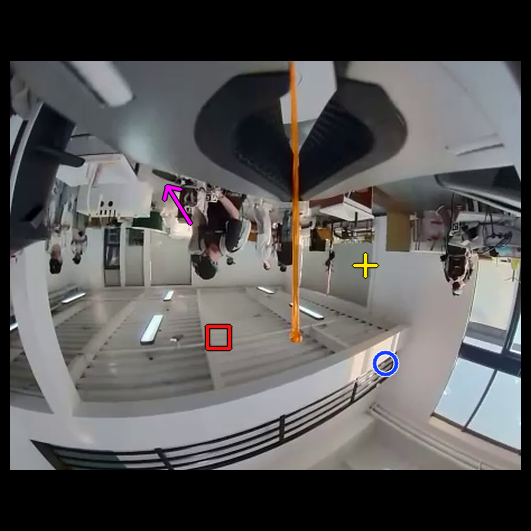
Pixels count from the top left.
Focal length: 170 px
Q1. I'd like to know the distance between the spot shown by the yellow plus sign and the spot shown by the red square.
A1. 4.0 m

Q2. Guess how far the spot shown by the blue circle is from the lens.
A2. 2.7 m

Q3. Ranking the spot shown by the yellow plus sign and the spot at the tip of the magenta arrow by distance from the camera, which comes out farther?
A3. the spot shown by the yellow plus sign

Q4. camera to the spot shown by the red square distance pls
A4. 2.9 m

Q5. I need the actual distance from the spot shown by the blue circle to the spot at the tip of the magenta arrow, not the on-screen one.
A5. 6.1 m

